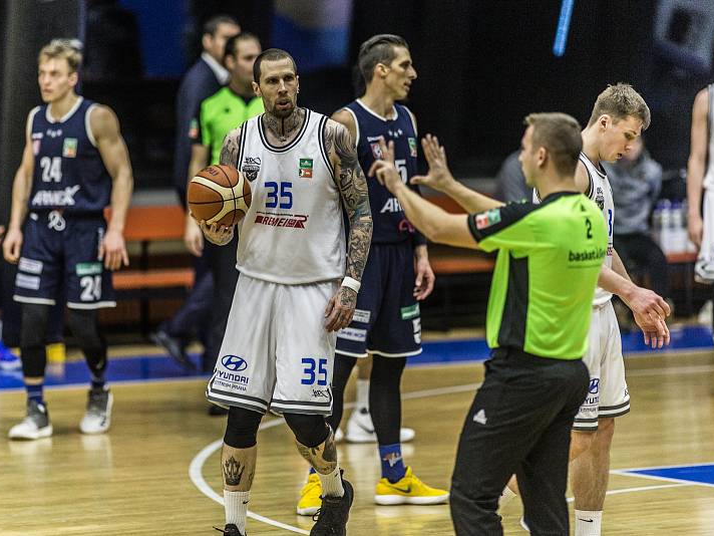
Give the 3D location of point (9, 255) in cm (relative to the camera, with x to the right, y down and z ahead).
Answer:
(-215, -8, 1526)

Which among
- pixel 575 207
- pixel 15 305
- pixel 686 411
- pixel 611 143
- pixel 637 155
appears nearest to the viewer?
pixel 575 207

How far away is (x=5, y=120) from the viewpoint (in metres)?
21.0

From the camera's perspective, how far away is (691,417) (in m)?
16.0

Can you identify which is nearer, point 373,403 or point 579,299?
point 579,299

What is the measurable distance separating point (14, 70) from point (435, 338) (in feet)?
16.5

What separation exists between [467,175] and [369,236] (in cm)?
1705

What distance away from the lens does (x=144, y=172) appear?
83.2 feet

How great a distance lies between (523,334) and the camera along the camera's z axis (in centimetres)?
811

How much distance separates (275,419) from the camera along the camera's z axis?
16747 millimetres

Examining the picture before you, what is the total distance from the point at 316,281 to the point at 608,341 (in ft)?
4.16

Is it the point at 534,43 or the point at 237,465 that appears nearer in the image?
the point at 237,465

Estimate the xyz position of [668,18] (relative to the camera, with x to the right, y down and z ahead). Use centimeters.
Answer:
(232, -185, 1827)

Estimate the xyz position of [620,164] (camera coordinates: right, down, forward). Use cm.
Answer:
(250, -99, 2334)

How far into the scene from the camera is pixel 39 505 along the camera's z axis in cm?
1203

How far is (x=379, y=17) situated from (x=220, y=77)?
8.05m

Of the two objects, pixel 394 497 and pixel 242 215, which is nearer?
pixel 242 215

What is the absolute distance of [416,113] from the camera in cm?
2636

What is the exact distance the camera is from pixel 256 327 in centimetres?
1009

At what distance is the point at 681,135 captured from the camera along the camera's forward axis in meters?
26.9

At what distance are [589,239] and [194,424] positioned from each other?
8.34 metres

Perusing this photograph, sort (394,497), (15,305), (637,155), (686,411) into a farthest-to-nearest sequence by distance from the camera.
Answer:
(637,155)
(15,305)
(686,411)
(394,497)

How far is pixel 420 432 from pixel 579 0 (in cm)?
293
